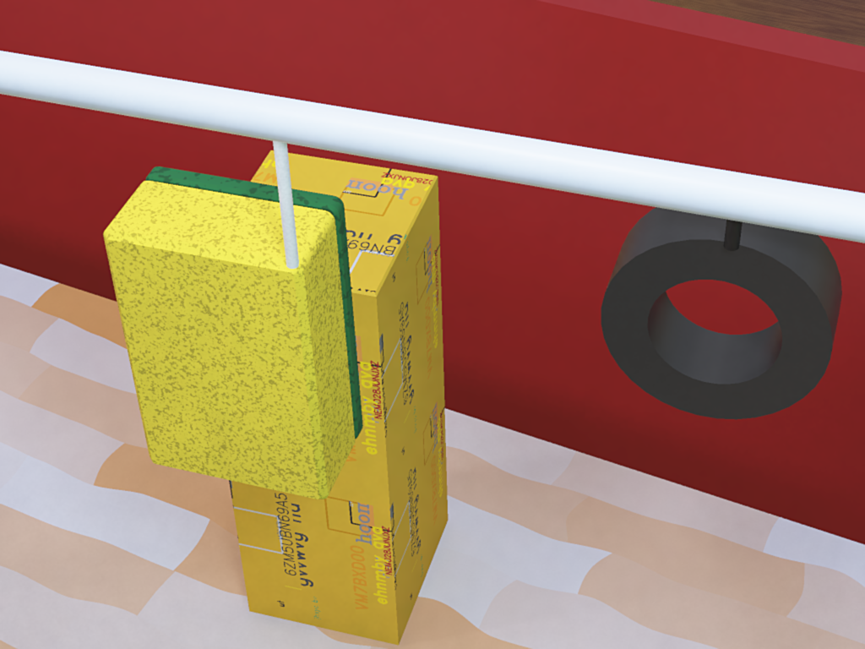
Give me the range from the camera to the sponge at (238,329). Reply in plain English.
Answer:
Maybe 432 mm.
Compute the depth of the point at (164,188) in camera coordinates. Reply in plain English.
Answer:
Depth: 440 mm.
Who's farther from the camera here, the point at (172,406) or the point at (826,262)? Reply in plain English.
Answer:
The point at (172,406), it's more distant.
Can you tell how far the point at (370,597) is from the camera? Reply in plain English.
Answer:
658 mm or so.
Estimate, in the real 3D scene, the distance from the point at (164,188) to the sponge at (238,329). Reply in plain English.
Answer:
approx 45 mm
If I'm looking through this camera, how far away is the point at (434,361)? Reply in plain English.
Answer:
About 648 mm.
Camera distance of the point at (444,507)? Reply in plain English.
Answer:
Roughly 714 mm.
